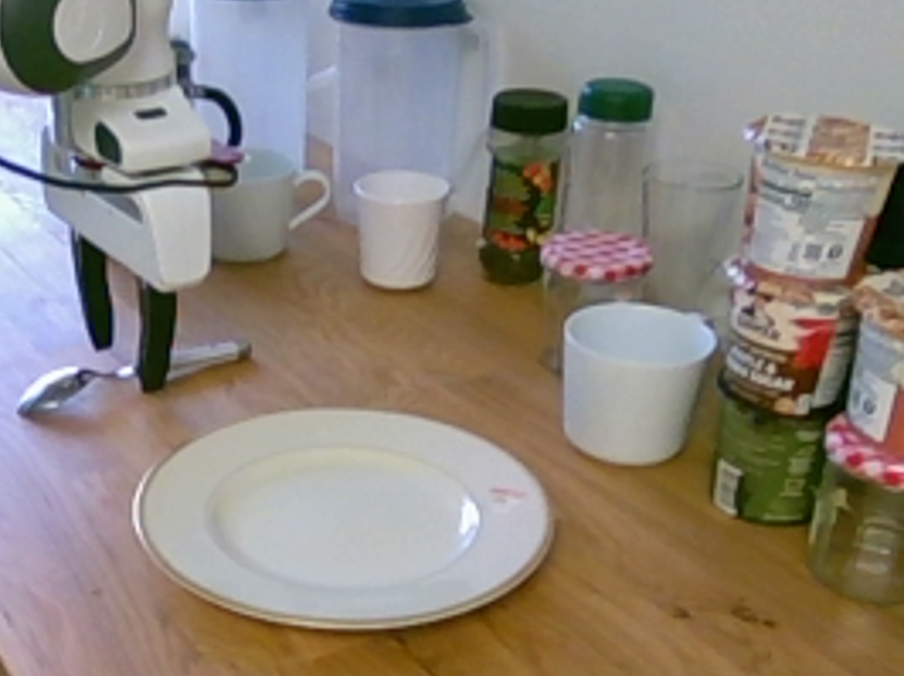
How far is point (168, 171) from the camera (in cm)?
85.6
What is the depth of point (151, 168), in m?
0.84
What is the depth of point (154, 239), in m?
0.85
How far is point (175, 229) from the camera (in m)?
0.86
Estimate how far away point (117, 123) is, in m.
0.84
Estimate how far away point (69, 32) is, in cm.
76.7
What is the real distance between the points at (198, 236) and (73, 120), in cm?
11.2
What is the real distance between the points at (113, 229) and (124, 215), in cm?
2.4
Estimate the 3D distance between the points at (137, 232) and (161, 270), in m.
0.04
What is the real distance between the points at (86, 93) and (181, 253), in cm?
11.9
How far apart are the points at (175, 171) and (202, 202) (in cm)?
2.6
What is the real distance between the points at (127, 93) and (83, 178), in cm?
10.3
